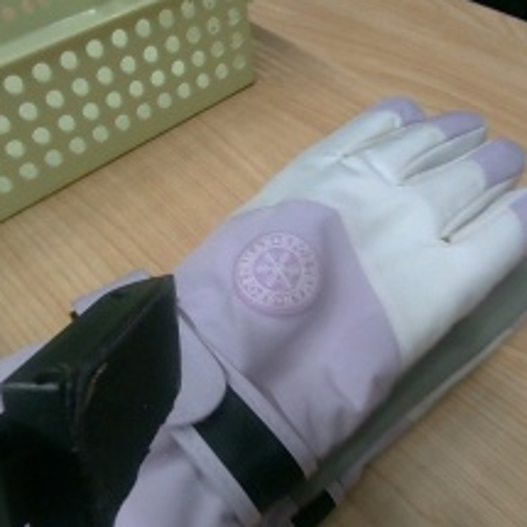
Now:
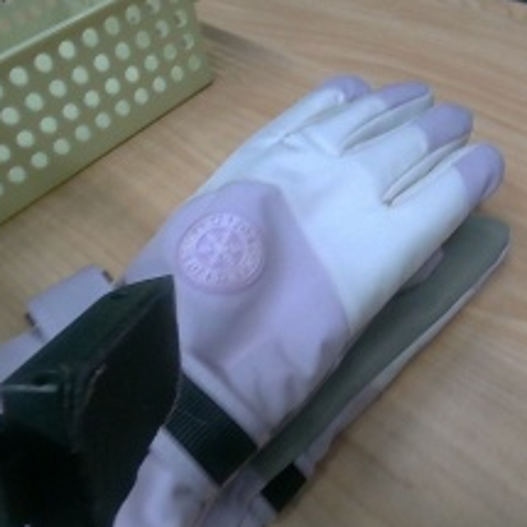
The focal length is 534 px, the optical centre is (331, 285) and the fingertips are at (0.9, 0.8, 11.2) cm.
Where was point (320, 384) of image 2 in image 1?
[367, 418]
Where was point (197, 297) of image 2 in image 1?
[253, 318]
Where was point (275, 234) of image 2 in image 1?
[331, 259]
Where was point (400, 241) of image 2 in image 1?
[457, 281]
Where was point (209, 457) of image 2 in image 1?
[255, 483]
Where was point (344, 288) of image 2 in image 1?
[399, 323]
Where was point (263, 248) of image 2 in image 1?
[320, 274]
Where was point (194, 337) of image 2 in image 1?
[248, 359]
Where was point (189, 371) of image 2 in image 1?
[243, 393]
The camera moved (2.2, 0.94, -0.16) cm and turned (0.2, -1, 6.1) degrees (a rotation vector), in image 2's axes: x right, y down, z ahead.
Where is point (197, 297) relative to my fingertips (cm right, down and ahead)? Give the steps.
Match in image 1: (253, 318)
Lens distortion: small
Without the rotation = (253, 318) rotated by (-0.2, 1, -6.1) degrees = (266, 327)
Shift in x = 266 - 197 = 69 px
Pixels from centre = 266 - 331 = -65 px
Depth = (focal length × move right - pixels from centre × move ahead) / shift = (534 × 2.2 - (-65) × (-0.16)) / 69 = (1174.8 - 10.4) / 69 = 1164.4 / 69 = 16.9 cm
Right of the camera = (x - centre x) × depth / focal length = (197 - 331) × 16.9 / 534 = -4.2 cm
Down from the camera = (y - centre y) × depth / focal length = (297 - 285) × 16.9 / 534 = 0.4 cm
Offset = (right, down, depth) - fingertips = (-4.2, 0.4, 16.9) - (0.9, 0.8, 11.2) = (-5.1, -0.4, 5.7) cm
Between the fingers? no
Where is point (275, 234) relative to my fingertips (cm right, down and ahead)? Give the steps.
Match in image 1: (331, 259)
Lens distortion: small
Without the rotation = (331, 259) rotated by (-0.2, 1, -6.1) degrees = (338, 261)
Shift in x = 338 - 275 = 63 px
Pixels from centre = 338 - 331 = 7 px
Depth = (focal length × move right - pixels from centre × move ahead) / shift = (534 × 2.2 - 7 × (-0.16)) / 63 = (1174.8 - (-1.12)) / 63 = 1175.92 / 63 = 18.7 cm
Right of the camera = (x - centre x) × depth / focal length = (275 - 331) × 18.7 / 534 = -2.0 cm
Down from the camera = (y - centre y) × depth / focal length = (234 - 285) × 18.7 / 534 = -1.8 cm
Offset = (right, down, depth) - fingertips = (-2.0, -1.8, 18.7) - (0.9, 0.8, 11.2) = (-2.9, -2.6, 7.5) cm
Between the fingers? no
